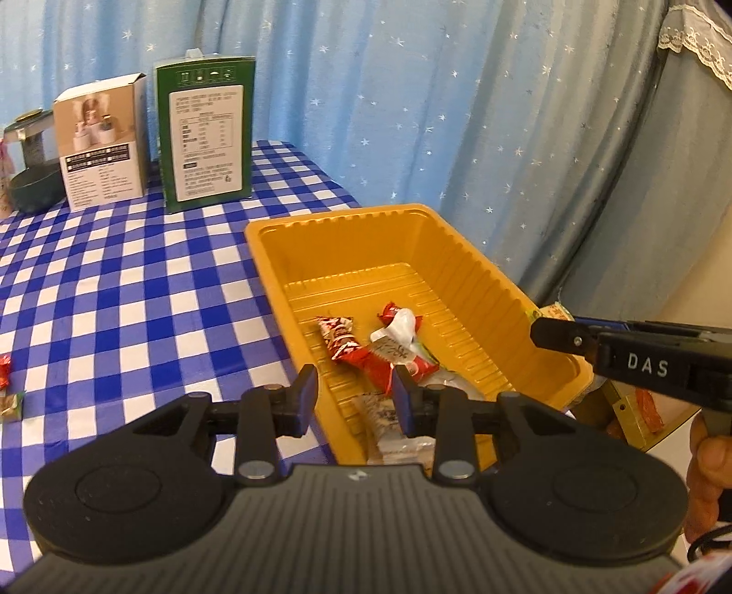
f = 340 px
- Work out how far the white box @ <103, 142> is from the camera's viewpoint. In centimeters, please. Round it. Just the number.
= 35
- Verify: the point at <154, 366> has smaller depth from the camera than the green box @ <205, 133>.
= yes
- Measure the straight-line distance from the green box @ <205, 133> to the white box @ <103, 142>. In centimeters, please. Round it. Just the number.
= 17
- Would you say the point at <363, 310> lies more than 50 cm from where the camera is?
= no
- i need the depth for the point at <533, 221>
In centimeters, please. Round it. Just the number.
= 94
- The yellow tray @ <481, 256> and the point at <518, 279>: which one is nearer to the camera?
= yellow tray @ <481, 256>
